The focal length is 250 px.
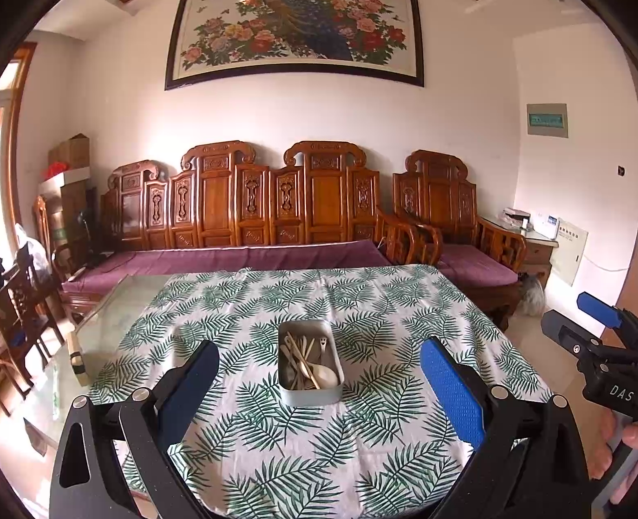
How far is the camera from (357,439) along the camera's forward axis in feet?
1.136

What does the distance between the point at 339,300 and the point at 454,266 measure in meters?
0.797

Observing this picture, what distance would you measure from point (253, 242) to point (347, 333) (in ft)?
3.601

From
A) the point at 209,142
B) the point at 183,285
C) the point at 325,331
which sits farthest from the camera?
the point at 209,142

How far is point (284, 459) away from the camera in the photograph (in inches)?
12.10

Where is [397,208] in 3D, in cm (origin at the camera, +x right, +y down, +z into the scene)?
(52.6, -34.1, 159.8)

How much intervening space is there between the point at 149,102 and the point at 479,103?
2.514m

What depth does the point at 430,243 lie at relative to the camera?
1.226 metres

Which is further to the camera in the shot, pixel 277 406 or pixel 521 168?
pixel 521 168

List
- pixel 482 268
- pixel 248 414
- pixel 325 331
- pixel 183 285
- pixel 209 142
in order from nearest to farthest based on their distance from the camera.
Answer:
pixel 248 414
pixel 325 331
pixel 183 285
pixel 482 268
pixel 209 142

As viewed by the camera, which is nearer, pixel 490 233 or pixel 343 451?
pixel 343 451

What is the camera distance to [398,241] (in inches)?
48.66

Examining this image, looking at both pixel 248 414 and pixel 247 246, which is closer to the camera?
pixel 248 414

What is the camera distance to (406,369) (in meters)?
0.499

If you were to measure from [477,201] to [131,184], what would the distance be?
2664 millimetres

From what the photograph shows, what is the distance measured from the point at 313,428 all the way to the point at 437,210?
64.39 inches

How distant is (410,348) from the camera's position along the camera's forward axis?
0.562 m

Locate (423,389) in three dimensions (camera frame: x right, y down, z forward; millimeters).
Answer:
(220, 270, 442)

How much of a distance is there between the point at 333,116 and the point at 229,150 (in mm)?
710

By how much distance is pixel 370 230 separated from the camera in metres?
1.608

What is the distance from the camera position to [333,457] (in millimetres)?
315

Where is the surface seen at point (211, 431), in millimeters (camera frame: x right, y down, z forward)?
(-194, 304, 342)

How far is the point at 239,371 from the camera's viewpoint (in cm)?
48.9
